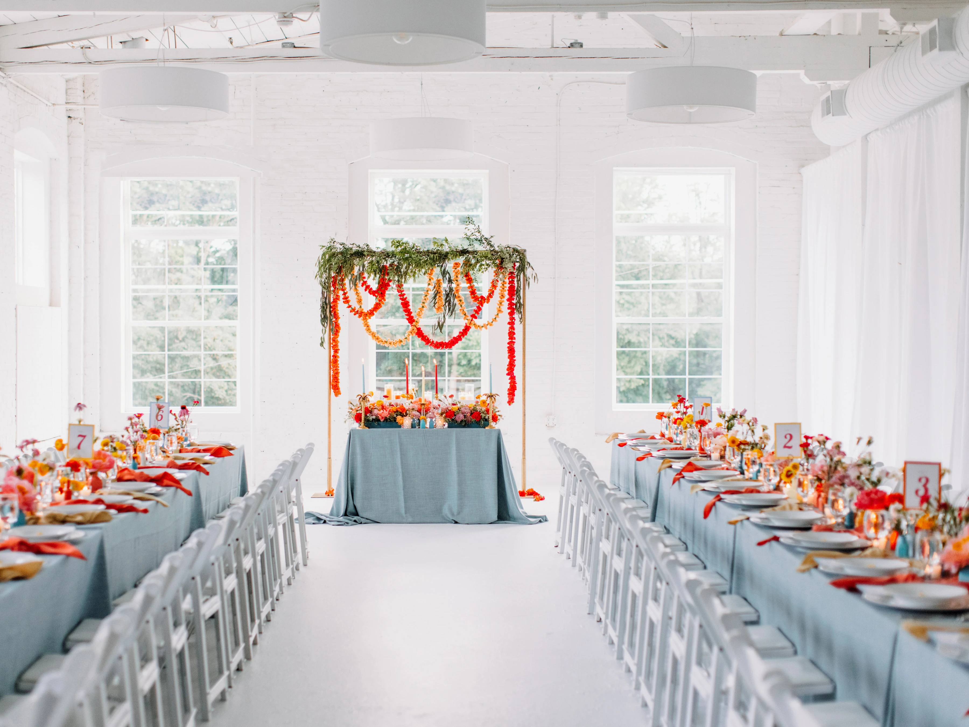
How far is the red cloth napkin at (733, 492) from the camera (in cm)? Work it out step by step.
Endpoints: (703, 515), (759, 489)
True size ≈ 30.9 cm
Size in pixels = √((759 - 703)² + (515 - 489)²) = 62 px
Focal length ≈ 960 px
Depth = focal length × true size / size in pixels = 960 × 30.9 / 62 = 478.5 cm
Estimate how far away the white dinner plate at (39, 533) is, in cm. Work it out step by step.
Endpoints: (5, 535), (83, 531)
True size ≈ 32.2 cm
Size in pixels = √((83 - 5)² + (535 - 531)²) = 78 px
Depth = focal length × true size / size in pixels = 960 × 32.2 / 78 = 396.3 cm
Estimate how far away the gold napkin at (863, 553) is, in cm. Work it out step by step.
Endpoints: (796, 569), (889, 552)
True size ≈ 35.4 cm
Size in pixels = √((889 - 796)² + (569 - 552)²) = 95 px
Depth = focal length × true size / size in pixels = 960 × 35.4 / 95 = 357.7 cm
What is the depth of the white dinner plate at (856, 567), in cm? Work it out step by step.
Endpoints: (817, 565), (908, 567)
True size ≈ 32.2 cm
Size in pixels = √((908 - 817)² + (567 - 565)²) = 91 px
Depth = focal length × true size / size in pixels = 960 × 32.2 / 91 = 339.7 cm
